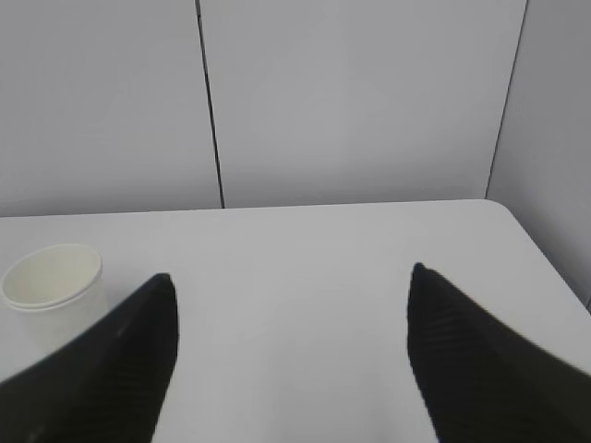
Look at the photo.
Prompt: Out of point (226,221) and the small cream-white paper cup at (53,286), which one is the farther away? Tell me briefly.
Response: Point (226,221) is farther.

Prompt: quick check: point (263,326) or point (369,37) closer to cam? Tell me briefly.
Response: Point (263,326) is nearer.

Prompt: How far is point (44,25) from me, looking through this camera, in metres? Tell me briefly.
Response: That's 0.505 m.

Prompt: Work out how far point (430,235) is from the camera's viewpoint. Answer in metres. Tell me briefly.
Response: 0.519 m, roughly.

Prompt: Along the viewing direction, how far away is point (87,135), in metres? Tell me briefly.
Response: 0.572 m or so.

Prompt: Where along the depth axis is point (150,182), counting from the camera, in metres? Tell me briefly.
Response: Roughly 0.612 m.

